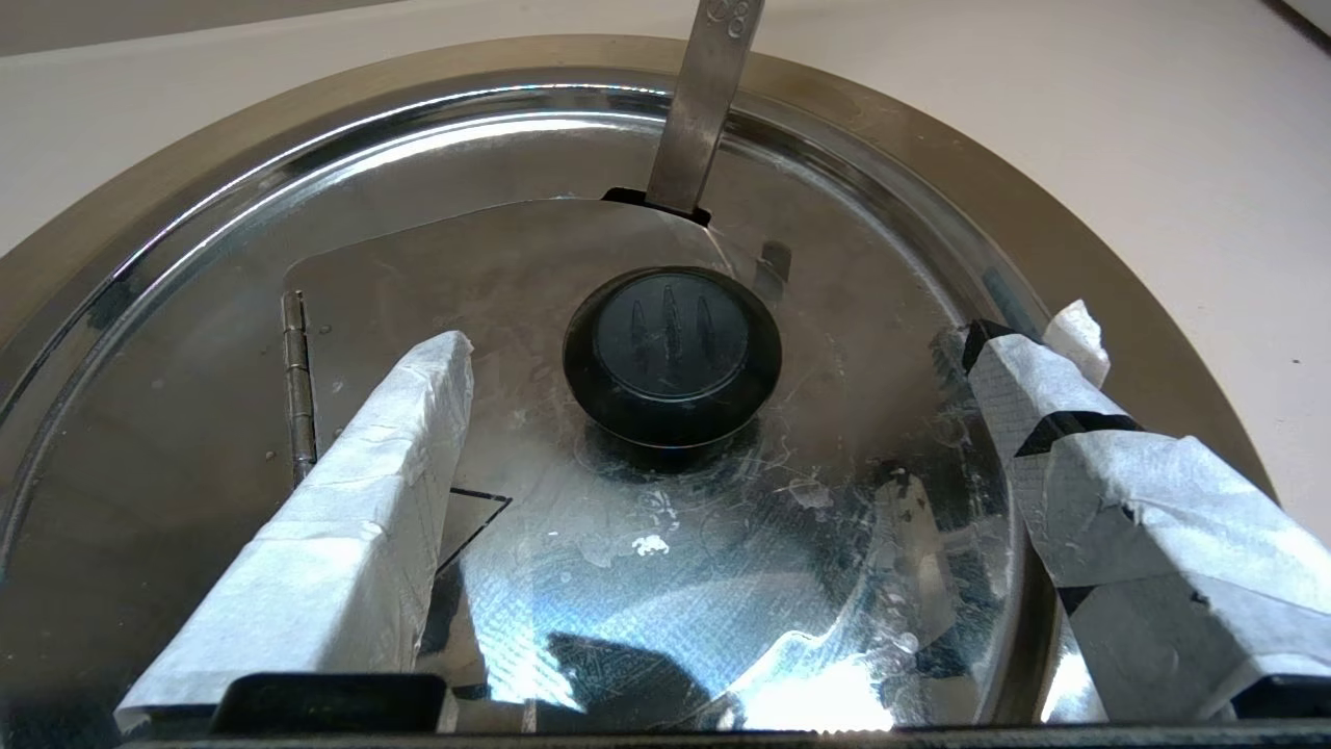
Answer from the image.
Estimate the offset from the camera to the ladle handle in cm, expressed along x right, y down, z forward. (0.7, -7.1, 15.7)
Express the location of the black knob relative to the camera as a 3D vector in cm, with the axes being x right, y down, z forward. (0.0, -0.7, 13.5)
